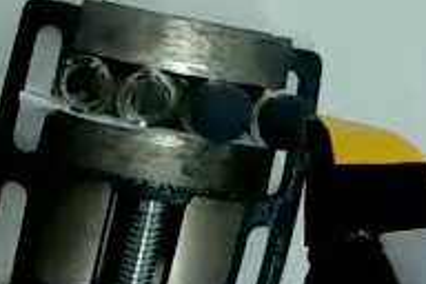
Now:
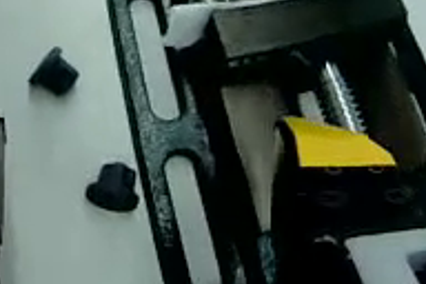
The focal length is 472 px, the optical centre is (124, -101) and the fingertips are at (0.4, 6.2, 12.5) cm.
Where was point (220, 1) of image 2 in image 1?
[66, 107]
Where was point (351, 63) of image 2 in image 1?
[175, 207]
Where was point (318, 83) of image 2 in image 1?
[135, 212]
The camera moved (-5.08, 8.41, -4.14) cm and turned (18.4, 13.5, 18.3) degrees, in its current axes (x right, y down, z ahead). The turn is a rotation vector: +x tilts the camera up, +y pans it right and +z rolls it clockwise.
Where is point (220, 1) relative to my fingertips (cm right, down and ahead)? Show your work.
In image 1: (66, 107)
Lens distortion: significant, but it mostly cancels in the depth
With the camera's turn undone = (66, 107) rotated by (-18.4, -13.5, -18.3) degrees = (40, 374)
Parallax in y = 374 - 1 = 373 px
Pixels from centre = 374 - (-101) = 475 px
Depth = (focal length · move down - pixels from centre · move ahead) / parallax = (472 · 8.41 - 475 · (-4.14)) / 373 = (3969.52 - (-1966.5)) / 373 = 5936.02 / 373 = 15.9 cm
Right of the camera = (x - centre x) · depth / focal length = (220 - 124) · 15.9 / 472 = 3.2 cm
Down from the camera = (y - centre y) · depth / focal length = (1 - (-101)) · 15.9 / 472 = 3.4 cm
From the fingertips = (right, down, depth) - fingertips = (3.2, 3.4, 15.9) - (0.4, 6.2, 12.5) = (2.8, -2.8, 3.4) cm
If I closed now, would that point be between the fingertips? no
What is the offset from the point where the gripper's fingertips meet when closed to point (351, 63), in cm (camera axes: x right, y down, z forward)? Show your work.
In image 1: (175, 207)
Lens distortion: too large to triangulate
Estimated depth ≈ 15.1 cm
Right of the camera ≈ 8.3 cm
Down from the camera ≈ 6.0 cm
From the fingertips = (right, down, depth) - fingertips = (8.3, 6.0, 15.1) - (0.4, 6.2, 12.5) = (7.9, -0.2, 2.6) cm
If I closed now, would that point be between the fingertips? no
